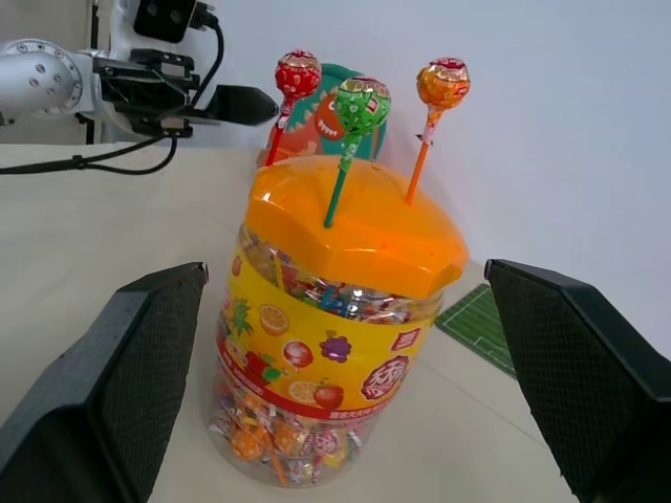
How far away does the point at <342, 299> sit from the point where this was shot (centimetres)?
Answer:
21.8 cm
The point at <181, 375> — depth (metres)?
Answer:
0.085 m
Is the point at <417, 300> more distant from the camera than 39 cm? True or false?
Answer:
False
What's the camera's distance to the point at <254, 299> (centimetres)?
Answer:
24.1 cm
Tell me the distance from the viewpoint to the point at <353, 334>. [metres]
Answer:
0.227 m
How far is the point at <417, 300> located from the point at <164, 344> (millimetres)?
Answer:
171 mm
